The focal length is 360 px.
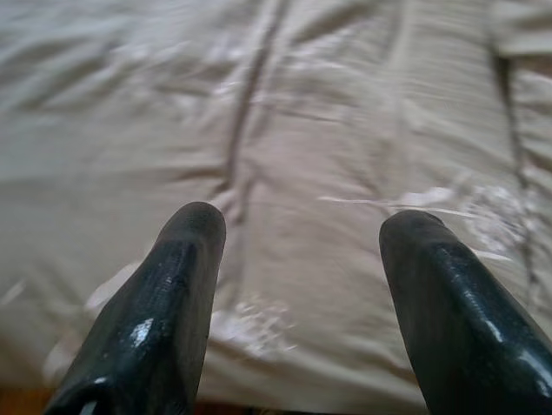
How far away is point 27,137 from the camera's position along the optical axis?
0.30 metres

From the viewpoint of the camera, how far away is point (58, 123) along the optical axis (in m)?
0.31

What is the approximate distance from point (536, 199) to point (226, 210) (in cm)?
27.1

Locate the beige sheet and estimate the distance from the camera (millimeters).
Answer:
(329,129), 330 millimeters

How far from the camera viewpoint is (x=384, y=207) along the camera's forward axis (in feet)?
1.01

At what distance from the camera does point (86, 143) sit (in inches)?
12.08

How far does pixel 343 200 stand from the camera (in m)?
0.31

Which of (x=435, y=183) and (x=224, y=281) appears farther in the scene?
(x=435, y=183)

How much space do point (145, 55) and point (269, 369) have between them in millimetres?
306

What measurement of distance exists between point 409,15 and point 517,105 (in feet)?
0.50

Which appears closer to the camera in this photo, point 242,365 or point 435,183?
point 242,365

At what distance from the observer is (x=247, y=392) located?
294 millimetres

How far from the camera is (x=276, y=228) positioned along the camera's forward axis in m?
0.30

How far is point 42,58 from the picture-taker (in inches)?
12.79

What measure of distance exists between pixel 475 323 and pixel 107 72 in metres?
0.36

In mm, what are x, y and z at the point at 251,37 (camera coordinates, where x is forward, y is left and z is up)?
(350, 24, 170)

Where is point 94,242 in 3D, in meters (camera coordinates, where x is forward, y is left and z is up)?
(0.286, 0.148, -0.028)

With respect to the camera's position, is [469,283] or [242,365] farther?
[242,365]
